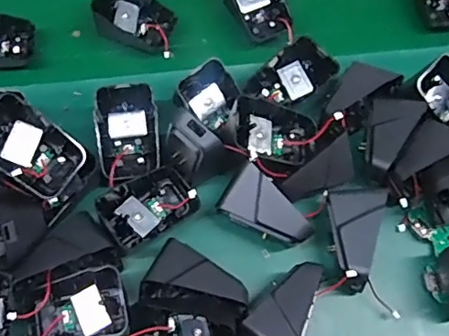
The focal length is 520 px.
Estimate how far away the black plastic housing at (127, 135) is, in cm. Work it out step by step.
Endpoints: (121, 84), (132, 179)
True size: about 7.3 cm
Size in pixels = sqrt((132 - 121)^2 + (179 - 84)^2) = 96 px
Depth = focal length * true size / size in pixels = 520 * 7.3 / 96 = 39.5 cm
